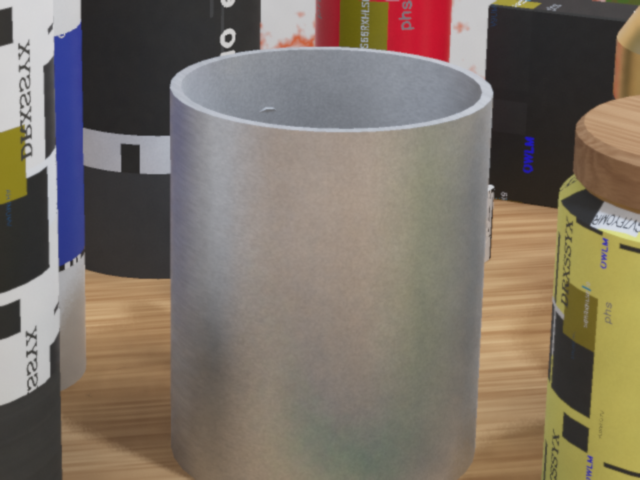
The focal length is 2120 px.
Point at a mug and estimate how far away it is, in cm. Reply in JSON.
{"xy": [327, 264], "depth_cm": 57.1}
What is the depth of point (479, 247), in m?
0.60
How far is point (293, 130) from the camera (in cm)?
56.0
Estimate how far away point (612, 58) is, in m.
0.83
